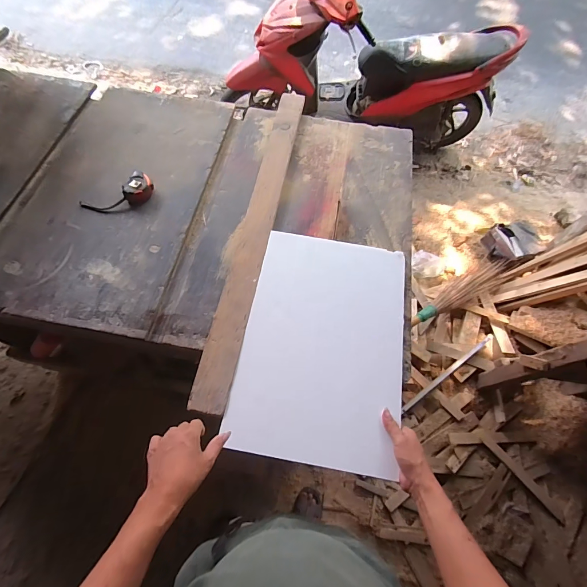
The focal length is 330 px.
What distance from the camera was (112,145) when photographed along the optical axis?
942 millimetres

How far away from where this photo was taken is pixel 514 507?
1358 mm

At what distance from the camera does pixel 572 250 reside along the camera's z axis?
1.509 m

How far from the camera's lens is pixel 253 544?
0.403m

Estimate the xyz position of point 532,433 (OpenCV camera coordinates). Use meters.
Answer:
(1.088, 0.637, 1.507)

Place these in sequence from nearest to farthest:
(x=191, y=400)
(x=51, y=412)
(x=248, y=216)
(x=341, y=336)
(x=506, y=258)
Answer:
1. (x=191, y=400)
2. (x=341, y=336)
3. (x=248, y=216)
4. (x=51, y=412)
5. (x=506, y=258)

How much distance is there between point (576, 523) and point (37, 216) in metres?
2.218

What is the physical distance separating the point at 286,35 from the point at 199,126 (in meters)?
1.008

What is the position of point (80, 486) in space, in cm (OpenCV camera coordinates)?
(-84.5, 76.3, 131.1)

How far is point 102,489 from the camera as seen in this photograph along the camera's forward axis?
1267 mm

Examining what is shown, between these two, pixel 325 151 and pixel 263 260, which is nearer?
pixel 263 260

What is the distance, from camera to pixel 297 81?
187.7 cm

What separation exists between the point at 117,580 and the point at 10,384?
5.225 ft

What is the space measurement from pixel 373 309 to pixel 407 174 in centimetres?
46.4

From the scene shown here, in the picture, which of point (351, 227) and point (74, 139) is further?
point (74, 139)

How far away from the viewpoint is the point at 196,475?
1.545 feet

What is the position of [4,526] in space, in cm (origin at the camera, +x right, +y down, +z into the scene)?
(-114.3, 92.3, 130.9)

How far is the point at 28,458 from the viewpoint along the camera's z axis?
1413 mm

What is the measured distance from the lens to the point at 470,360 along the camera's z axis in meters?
1.582

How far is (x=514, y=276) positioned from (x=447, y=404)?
78.8 cm

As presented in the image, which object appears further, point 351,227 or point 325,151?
point 325,151

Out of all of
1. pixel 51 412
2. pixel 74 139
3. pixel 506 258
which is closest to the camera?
pixel 74 139

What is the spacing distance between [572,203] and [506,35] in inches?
46.31
